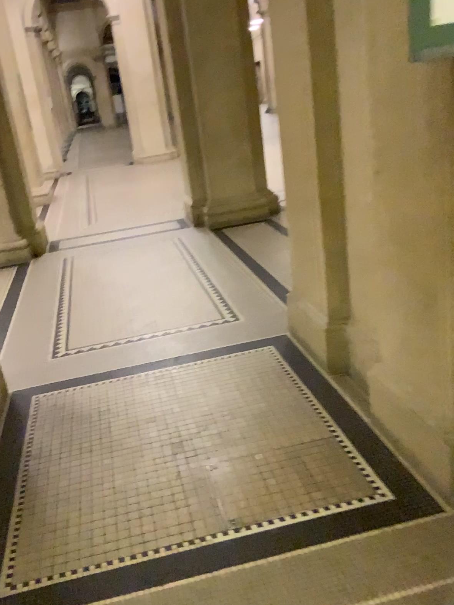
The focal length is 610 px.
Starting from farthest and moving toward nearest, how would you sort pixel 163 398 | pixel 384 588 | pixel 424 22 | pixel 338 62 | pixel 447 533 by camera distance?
pixel 163 398 > pixel 338 62 > pixel 447 533 > pixel 384 588 > pixel 424 22

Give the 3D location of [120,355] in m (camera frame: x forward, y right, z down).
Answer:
(3.63, -0.64, 0.32)

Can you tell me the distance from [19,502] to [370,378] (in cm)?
153

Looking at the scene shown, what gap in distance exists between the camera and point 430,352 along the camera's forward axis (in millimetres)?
2030

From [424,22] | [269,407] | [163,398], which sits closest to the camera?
[424,22]

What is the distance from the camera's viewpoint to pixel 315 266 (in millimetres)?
3137

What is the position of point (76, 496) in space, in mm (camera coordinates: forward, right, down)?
(2355, -584, 756)

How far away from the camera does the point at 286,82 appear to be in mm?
2839

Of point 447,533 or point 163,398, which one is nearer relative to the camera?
point 447,533

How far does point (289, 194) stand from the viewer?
3.06 metres

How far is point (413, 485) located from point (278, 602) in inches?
27.3

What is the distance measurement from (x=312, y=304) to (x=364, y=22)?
146 centimetres

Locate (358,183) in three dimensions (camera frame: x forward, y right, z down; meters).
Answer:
(2.55, 0.55, -0.49)

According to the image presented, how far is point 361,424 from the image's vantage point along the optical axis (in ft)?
8.47

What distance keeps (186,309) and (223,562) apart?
244 centimetres

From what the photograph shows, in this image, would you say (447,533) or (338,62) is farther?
(338,62)

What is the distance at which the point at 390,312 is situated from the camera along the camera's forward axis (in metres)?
2.31

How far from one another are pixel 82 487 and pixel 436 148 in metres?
1.78

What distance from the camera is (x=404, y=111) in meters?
1.91

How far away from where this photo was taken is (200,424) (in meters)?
2.76

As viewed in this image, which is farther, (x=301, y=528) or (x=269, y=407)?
(x=269, y=407)

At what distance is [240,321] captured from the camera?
3.92 metres

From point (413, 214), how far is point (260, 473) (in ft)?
3.68
